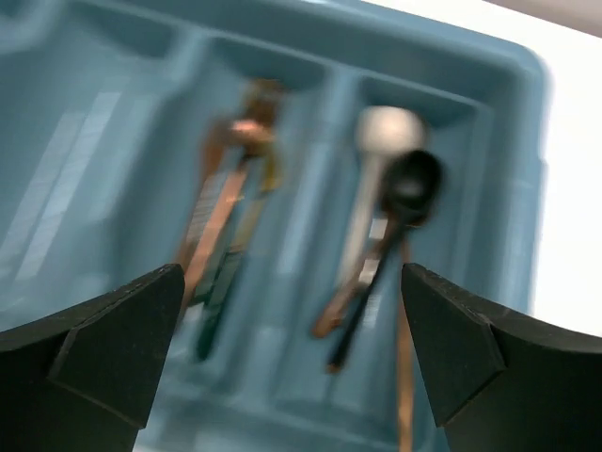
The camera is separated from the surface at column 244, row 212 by 29 cm.
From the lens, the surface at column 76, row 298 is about 23 cm away.
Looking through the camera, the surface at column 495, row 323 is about 8 cm away.
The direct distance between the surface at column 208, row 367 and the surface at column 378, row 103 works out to 24 cm.
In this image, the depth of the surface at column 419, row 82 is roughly 27 cm.
